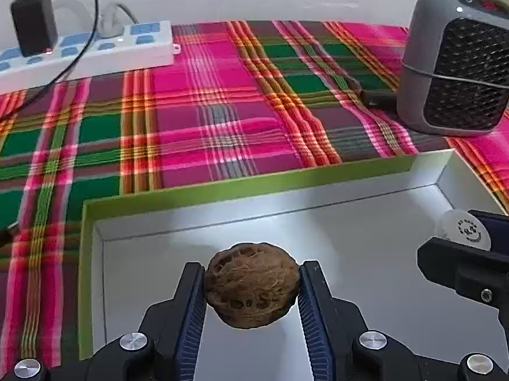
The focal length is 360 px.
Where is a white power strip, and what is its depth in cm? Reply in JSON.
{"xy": [0, 73], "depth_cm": 30.0}
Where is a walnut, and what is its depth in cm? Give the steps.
Location: (252, 280)
Endpoints: (204, 285), (298, 285)
Size in the image = 298 - 204 = 94 px
True size: about 2.9 cm
Distance from the camera = focal length * true size / size in the image = 360 * 2.9 / 94 = 11.1 cm
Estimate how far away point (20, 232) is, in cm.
19.6
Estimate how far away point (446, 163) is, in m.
0.231
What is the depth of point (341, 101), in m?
0.323
